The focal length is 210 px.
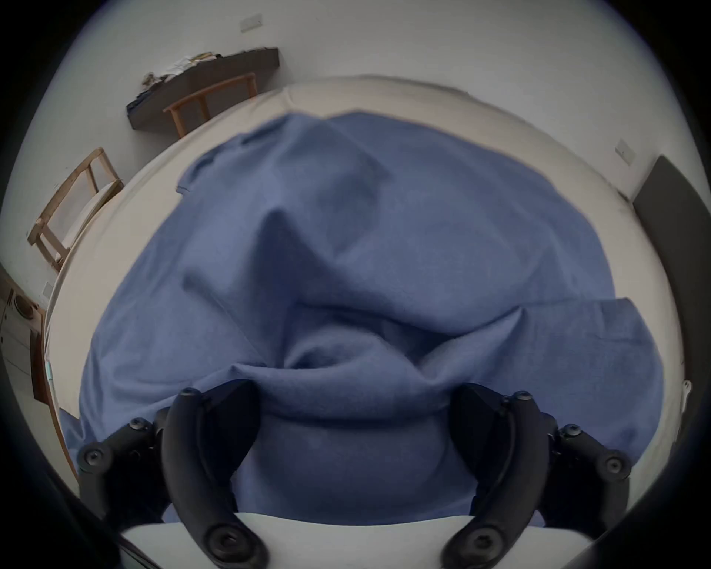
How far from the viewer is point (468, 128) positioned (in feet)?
1.016

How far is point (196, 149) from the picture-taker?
26.4 centimetres

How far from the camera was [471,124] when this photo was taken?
336 millimetres

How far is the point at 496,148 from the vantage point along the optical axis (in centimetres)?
26.8

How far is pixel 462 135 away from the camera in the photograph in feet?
0.916

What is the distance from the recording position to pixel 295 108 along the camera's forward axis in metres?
0.343

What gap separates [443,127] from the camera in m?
0.289

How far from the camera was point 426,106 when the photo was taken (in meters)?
0.384

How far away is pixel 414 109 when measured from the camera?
1.152 ft
